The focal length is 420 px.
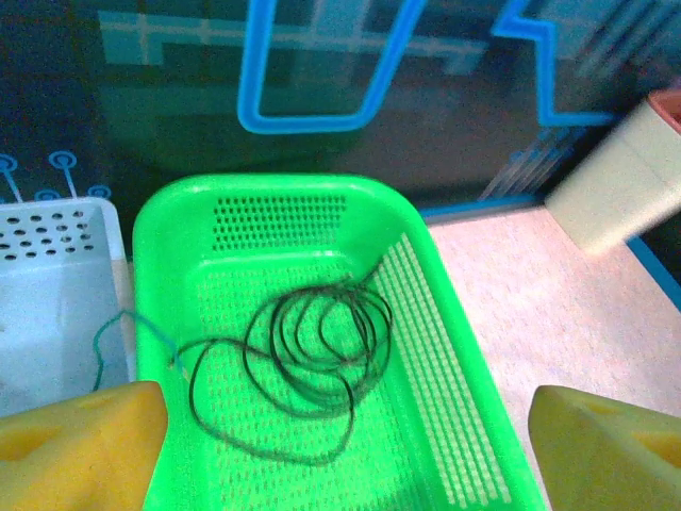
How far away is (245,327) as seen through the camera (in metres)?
0.40

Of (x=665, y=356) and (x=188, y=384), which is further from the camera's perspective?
(x=665, y=356)

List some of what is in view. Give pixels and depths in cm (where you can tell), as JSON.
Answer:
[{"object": "basket floor", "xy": [232, 293], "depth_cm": 41.8}, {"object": "thin teal strand", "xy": [122, 313]}]

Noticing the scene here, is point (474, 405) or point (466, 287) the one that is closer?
point (474, 405)

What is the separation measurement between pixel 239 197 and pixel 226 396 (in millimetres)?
180

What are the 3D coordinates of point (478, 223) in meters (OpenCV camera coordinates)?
(0.199, -0.046, 0.597)

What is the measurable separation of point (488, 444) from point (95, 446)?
0.33 m

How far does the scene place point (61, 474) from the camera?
0.206 feet

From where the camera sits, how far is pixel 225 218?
0.40m

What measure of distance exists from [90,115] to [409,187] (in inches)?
14.01

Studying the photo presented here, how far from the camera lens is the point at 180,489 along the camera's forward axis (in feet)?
0.86

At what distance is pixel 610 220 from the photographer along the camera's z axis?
585mm

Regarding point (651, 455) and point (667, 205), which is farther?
point (667, 205)

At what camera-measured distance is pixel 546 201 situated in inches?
26.26

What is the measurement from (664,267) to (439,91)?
0.56 meters

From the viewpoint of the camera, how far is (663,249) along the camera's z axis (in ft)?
2.26

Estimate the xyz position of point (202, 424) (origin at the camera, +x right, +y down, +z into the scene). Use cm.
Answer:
(-11.3, 13.9, 33.9)

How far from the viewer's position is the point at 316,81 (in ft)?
1.11
